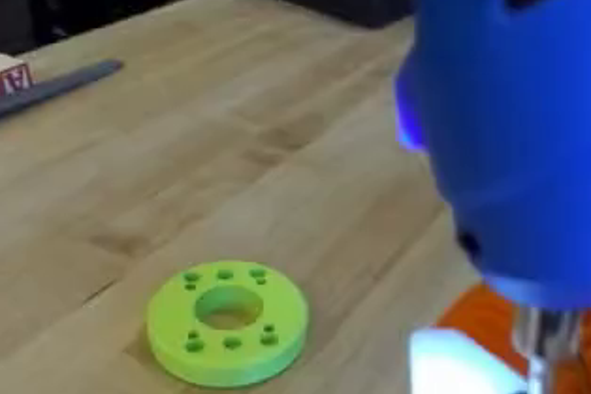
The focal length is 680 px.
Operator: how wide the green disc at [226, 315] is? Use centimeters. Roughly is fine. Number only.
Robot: 9
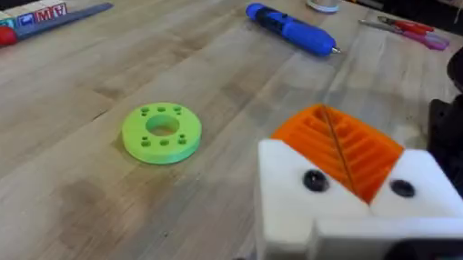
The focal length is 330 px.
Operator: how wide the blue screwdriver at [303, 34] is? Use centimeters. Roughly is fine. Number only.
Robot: 4
